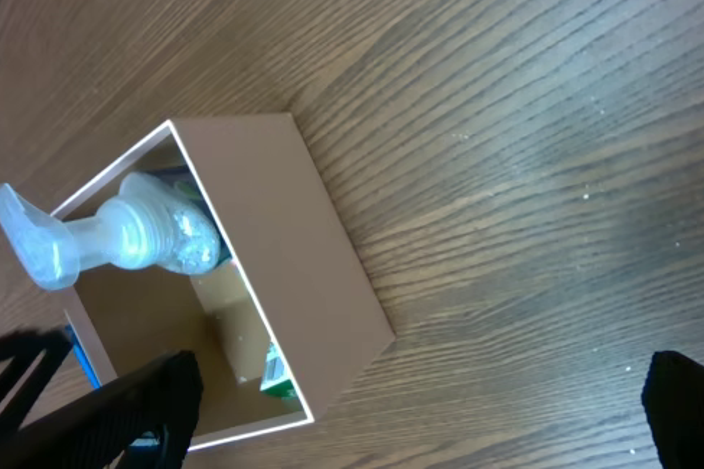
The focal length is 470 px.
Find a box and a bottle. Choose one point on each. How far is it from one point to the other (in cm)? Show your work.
Box: pixel (286, 296), depth ~ 27.4 cm
Bottle: pixel (149, 230), depth ~ 25.5 cm
Gap across the image ~ 8.1 cm
Depth gap = 27.4 - 25.5 = 1.9 cm
Distance = sqrt(gap across the image**2 + depth gap**2) = sqrt(8.1**2 + 1.9**2) = 8.3 cm
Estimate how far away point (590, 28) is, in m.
0.25
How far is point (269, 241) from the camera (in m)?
0.28
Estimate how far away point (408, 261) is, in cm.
33.2
